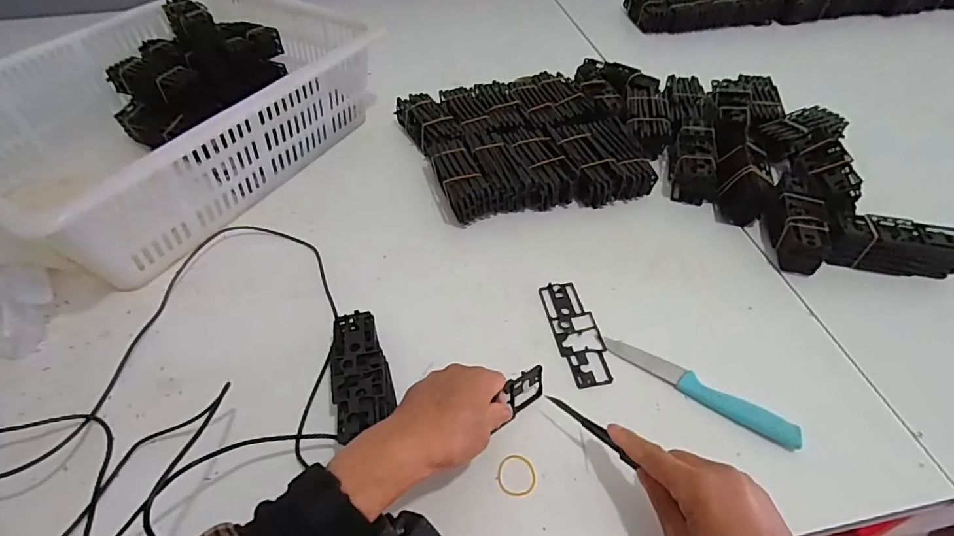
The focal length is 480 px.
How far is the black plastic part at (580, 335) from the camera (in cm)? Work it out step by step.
Opposite edges: (557, 283), (596, 386)
Physical size across the line of sight ≈ 11.0 cm
Size in pixels = √((596 − 557)² + (386 − 283)²) = 110 px
Distance = focal length × physical size ÷ size in pixels = 480 × 11.0 ÷ 110 = 48.0 cm
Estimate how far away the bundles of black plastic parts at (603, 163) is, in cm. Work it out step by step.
Opposite edges: (591, 121), (622, 201)
Physical size across the line of sight ≈ 11.2 cm
Size in pixels = √((622 − 591)² + (201 − 121)²) = 86 px
Distance = focal length × physical size ÷ size in pixels = 480 × 11.2 ÷ 86 = 62.5 cm
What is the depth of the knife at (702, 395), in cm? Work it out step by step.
Opposite edges: (603, 341), (802, 442)
Physical size across the line of sight ≈ 20.2 cm
Size in pixels = √((802 − 603)² + (442 − 341)²) = 223 px
Distance = focal length × physical size ÷ size in pixels = 480 × 20.2 ÷ 223 = 43.5 cm
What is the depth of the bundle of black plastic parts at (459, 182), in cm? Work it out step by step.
Opposite edges: (443, 142), (480, 218)
Physical size across the line of sight ≈ 10.8 cm
Size in pixels = √((480 − 443)² + (218 − 142)²) = 85 px
Distance = focal length × physical size ÷ size in pixels = 480 × 10.8 ÷ 85 = 61.0 cm
